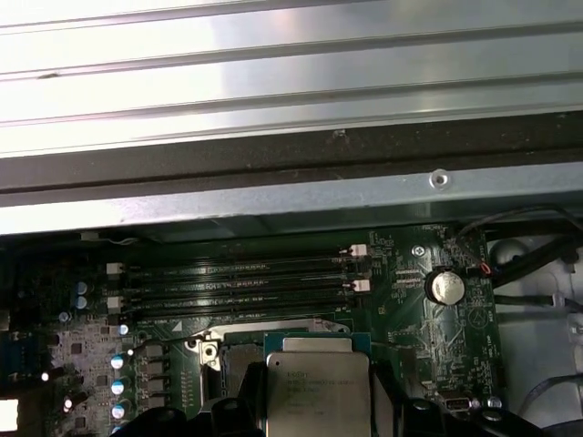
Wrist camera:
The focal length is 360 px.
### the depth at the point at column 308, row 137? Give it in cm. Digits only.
8.2

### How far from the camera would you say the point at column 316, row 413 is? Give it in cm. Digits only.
14.4

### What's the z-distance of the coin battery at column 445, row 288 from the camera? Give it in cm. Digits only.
22.0

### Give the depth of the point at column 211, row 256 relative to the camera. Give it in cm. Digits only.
23.2

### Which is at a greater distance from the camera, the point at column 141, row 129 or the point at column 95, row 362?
point at column 141, row 129

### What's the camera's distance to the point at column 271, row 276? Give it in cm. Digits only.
22.9

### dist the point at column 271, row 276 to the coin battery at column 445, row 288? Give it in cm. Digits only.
10.7

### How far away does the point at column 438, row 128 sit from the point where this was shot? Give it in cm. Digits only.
8.2

